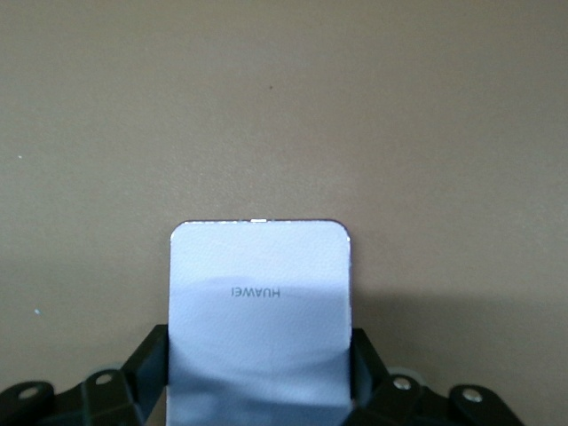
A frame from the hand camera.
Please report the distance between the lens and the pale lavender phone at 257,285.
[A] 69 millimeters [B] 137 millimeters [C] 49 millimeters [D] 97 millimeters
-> [B]
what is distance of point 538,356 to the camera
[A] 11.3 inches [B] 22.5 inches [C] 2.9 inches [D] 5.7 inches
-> [D]
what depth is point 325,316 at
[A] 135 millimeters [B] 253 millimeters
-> [A]
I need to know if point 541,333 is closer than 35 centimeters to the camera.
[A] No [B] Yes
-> [B]
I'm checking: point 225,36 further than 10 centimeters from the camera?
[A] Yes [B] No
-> [A]
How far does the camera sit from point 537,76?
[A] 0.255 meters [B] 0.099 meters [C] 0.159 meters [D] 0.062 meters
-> [C]
